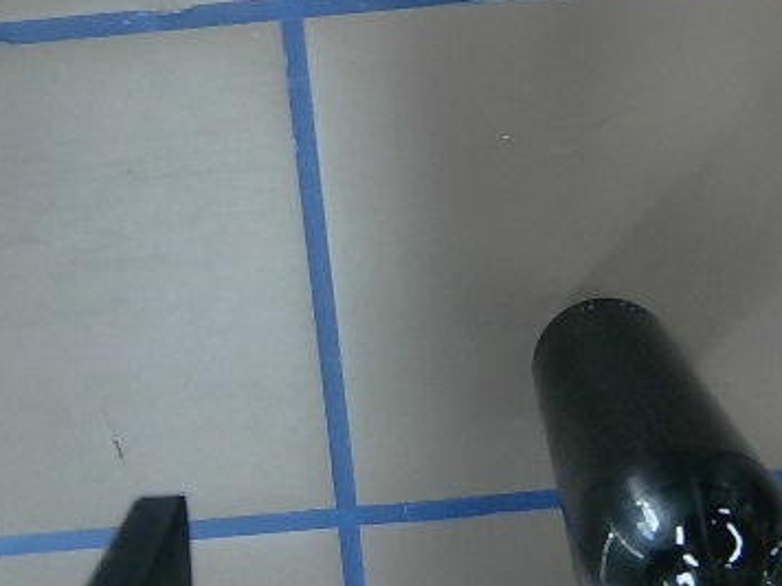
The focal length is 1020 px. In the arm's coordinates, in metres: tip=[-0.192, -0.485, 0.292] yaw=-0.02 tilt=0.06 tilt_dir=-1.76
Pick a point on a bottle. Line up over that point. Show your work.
Bottle: at (662, 503)
Spot straight below the gripper: (450, 172)
Offset right in the picture ≈ 0.060 m
Offset up in the picture ≈ -0.072 m
Picture right, in the arm's axes = (cos(yaw), sin(yaw)) = (cos(-0.02), sin(-0.02)) = (1.000, -0.020)
Picture up, in the arm's axes = (-sin(yaw), cos(yaw)) = (0.020, 1.000)
Move = offset right * picture right + offset up * picture up = 0.060 * (1.000, -0.020) + (-0.072) * (0.020, 1.000) = (0.059, -0.073) m
New position = tip + move = (-0.192, -0.485) + (0.059, -0.073) = (-0.133, -0.558) m
Distance to move = sqrt(0.059^2 + (-0.073)^2) = 0.094 m
Already lined up (within 0.02 m)? 0.094 >= 0.02, so no
